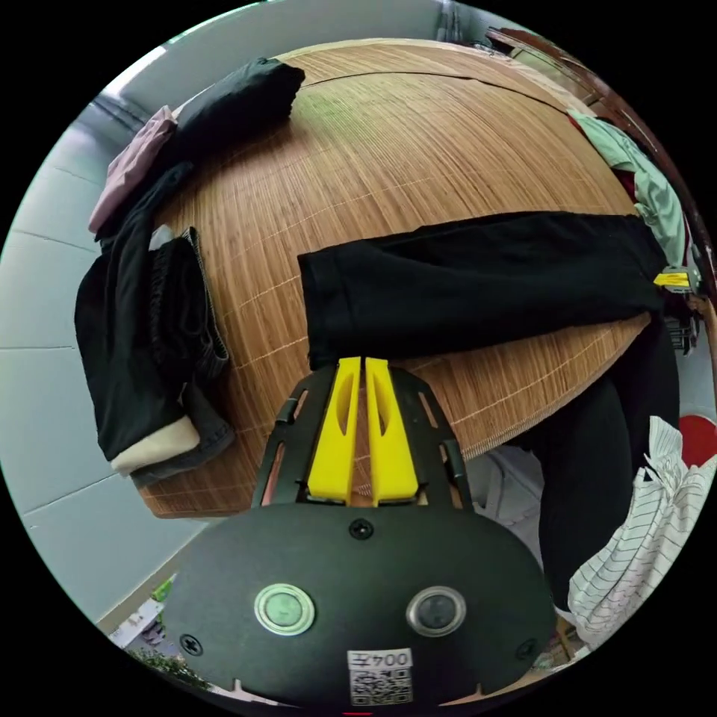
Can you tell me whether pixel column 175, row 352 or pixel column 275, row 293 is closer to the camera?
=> pixel column 175, row 352
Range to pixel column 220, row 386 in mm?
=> ~246 millimeters
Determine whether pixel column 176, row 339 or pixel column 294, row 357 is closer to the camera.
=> pixel column 176, row 339
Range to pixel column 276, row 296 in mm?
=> ~239 millimeters
